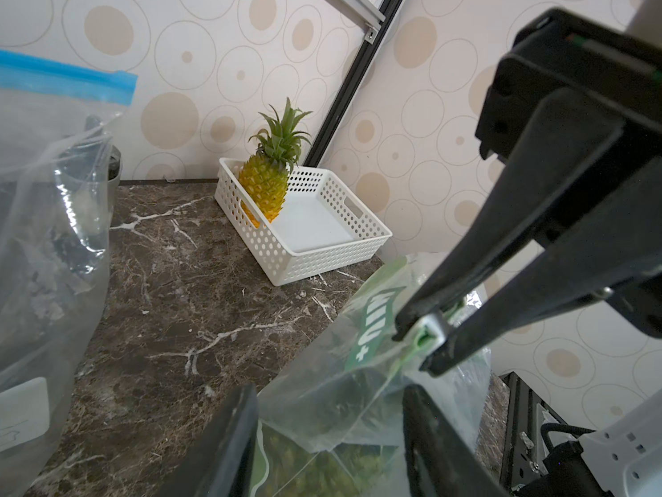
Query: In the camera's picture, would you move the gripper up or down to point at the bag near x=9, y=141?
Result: up
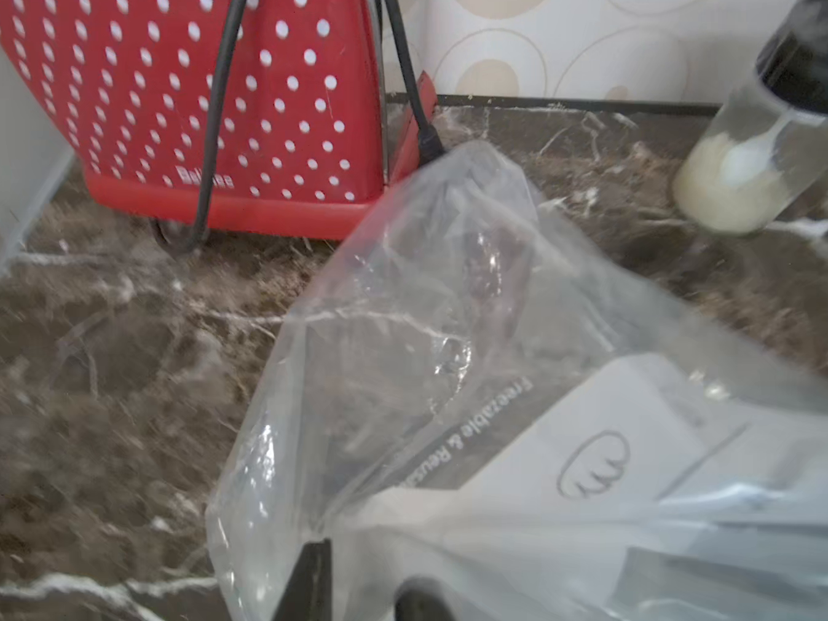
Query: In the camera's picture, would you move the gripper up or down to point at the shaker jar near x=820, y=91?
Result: up
